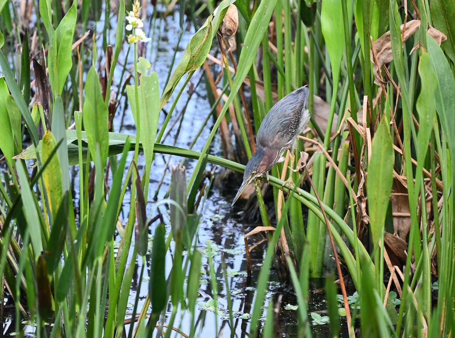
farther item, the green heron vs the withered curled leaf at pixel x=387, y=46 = green heron
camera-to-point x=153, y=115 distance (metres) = 1.64
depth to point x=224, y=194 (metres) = 3.15
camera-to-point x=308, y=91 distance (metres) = 2.48
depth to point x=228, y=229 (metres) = 2.80
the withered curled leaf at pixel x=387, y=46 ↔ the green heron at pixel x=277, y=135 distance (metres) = 0.53
